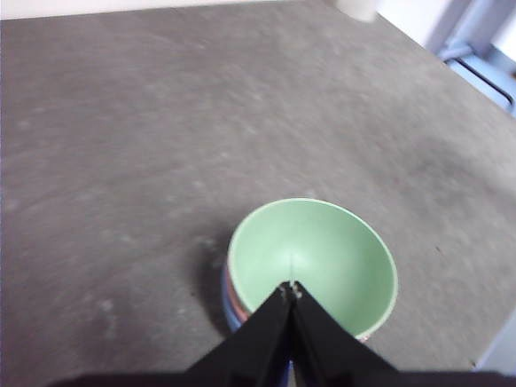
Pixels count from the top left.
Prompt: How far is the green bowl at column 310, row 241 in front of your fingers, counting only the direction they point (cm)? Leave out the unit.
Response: 27.9

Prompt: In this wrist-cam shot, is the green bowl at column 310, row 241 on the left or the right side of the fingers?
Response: right

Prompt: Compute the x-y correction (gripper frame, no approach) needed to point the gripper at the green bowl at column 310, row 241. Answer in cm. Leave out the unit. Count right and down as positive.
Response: (2.2, 10.8)

